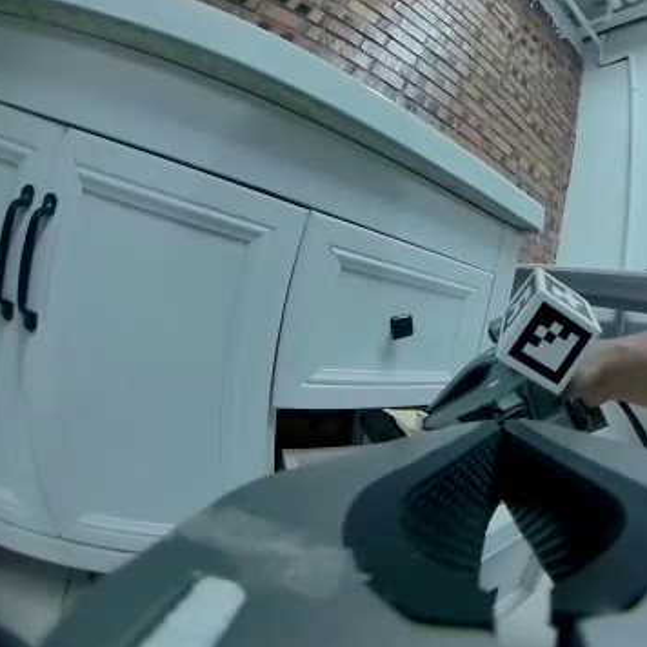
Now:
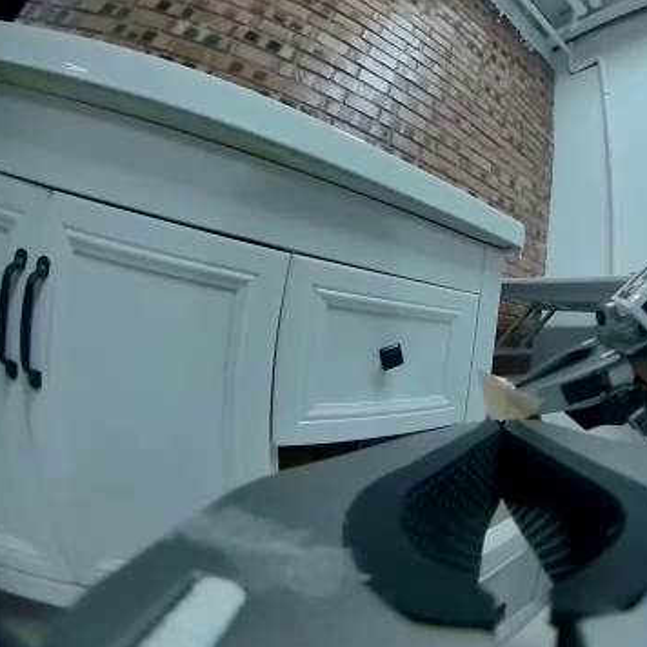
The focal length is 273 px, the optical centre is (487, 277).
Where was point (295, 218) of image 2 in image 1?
[317, 175]
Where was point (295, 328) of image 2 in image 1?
[307, 287]
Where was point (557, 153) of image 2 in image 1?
[578, 145]
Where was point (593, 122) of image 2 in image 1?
[618, 117]
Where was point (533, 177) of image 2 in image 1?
[552, 165]
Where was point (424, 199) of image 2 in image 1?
[450, 169]
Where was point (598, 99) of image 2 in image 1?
[625, 94]
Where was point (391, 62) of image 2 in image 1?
[421, 36]
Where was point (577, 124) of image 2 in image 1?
[601, 117]
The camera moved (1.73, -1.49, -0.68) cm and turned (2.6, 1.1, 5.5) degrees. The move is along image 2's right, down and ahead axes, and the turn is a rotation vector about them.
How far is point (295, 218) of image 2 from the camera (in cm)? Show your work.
In image 1: (317, 175)
Lens distortion: too large to triangulate
Depth by eye ≈ 27.1 cm
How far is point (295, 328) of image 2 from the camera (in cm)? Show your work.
In image 1: (307, 287)
Lens distortion: too large to triangulate
Depth by eye ≈ 27.0 cm
